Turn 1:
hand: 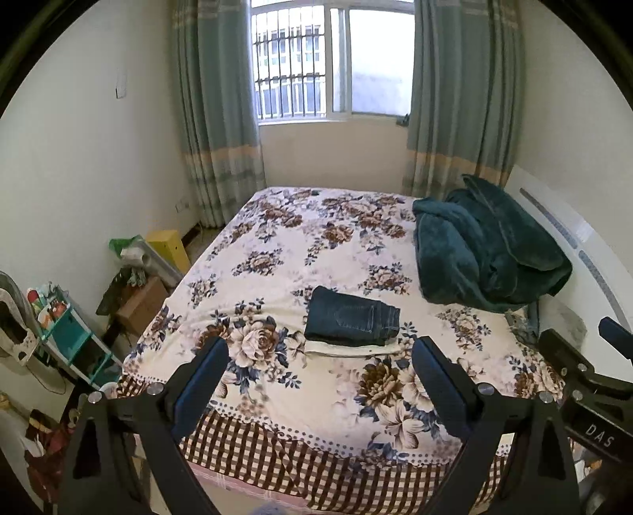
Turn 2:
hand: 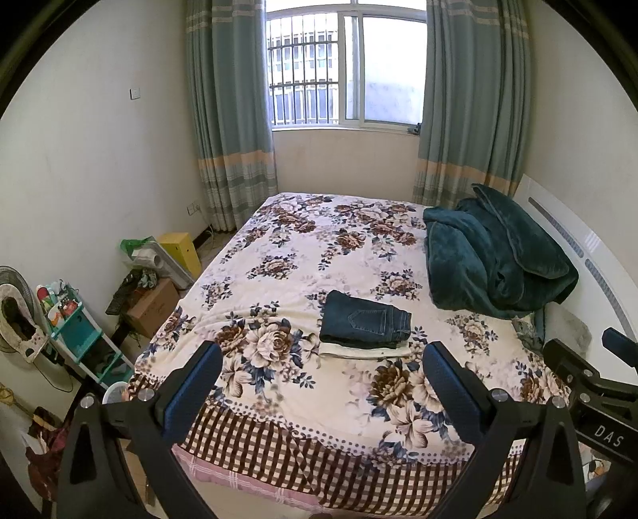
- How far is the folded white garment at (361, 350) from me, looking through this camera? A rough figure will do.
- 749 millimetres.
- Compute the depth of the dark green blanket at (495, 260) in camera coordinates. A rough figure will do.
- 855 millimetres.
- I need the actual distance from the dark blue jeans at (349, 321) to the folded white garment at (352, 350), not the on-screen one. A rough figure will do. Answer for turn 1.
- 90 millimetres.
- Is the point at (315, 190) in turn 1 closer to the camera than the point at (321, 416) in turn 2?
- No.
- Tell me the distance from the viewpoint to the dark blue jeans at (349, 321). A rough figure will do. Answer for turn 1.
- 742 millimetres.
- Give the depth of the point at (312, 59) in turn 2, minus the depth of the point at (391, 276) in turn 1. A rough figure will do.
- 461 millimetres.
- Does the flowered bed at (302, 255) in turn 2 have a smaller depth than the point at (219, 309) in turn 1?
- No.
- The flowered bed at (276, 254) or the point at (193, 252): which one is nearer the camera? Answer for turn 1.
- The flowered bed at (276, 254).
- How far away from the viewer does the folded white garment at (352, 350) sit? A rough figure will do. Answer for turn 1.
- 717 millimetres.
